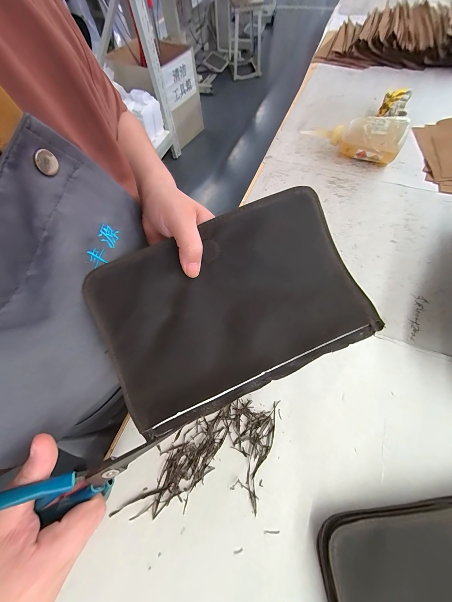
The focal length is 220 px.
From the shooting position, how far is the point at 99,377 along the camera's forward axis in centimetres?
19.4

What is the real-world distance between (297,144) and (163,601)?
674 millimetres

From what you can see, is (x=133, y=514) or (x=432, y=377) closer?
(x=133, y=514)

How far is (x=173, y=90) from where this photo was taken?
137.8 cm

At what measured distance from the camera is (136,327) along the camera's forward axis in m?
0.19

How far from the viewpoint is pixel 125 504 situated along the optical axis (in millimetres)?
212

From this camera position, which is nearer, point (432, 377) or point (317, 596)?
point (317, 596)

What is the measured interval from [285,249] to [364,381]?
0.18 metres

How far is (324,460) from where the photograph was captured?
221 mm

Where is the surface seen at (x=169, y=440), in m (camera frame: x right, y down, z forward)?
(-0.061, 0.152, 0.234)

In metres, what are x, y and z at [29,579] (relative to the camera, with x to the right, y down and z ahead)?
(-0.121, 0.171, 0.133)

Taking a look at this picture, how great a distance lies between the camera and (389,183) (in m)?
0.39

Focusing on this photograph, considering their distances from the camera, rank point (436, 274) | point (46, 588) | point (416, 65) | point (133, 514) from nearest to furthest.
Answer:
point (46, 588) < point (133, 514) < point (436, 274) < point (416, 65)

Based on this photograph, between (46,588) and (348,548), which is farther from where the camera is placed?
(348,548)

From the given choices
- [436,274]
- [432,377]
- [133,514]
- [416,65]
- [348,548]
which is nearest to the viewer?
[348,548]

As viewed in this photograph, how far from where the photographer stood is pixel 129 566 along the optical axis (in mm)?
196

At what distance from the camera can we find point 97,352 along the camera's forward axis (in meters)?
0.19

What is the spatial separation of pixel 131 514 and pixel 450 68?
1123 millimetres

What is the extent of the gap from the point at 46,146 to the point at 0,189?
47mm

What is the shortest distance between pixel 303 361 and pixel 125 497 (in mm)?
223

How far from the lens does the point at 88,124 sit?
16.7cm

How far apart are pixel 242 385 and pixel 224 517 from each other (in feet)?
0.48

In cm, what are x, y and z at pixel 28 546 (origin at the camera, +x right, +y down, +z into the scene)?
(-13.0, 16.1, 14.2)
